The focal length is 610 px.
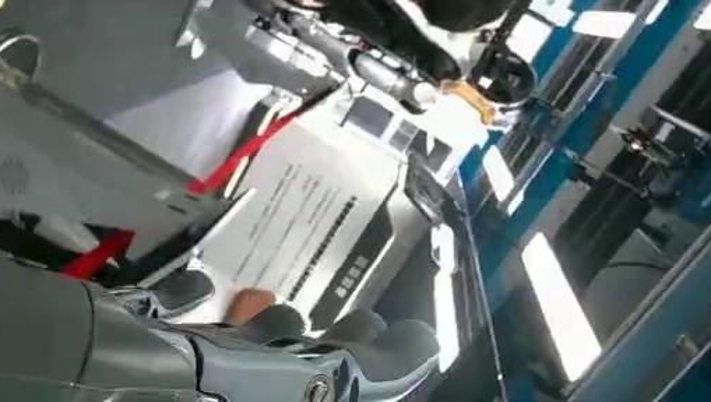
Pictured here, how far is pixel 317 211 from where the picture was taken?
779.5 cm

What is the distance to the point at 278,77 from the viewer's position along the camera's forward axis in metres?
3.668

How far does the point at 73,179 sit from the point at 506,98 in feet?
5.081

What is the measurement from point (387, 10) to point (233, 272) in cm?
614.6

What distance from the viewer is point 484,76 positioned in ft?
7.494

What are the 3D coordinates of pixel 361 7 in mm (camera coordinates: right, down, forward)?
(16, -668, 2063)

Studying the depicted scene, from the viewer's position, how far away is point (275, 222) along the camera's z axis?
25.335ft

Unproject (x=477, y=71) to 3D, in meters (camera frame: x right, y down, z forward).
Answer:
(0.443, -0.481, 2.281)

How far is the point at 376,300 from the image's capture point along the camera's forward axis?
818.6 cm

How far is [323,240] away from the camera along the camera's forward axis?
789.2 centimetres

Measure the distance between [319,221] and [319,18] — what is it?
19.038 ft

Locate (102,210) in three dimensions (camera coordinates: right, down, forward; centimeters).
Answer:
(-63.6, 2.4, 146.0)

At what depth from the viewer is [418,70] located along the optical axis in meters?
2.174

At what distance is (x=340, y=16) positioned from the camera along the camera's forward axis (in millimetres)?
2062

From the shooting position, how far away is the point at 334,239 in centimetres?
791.1
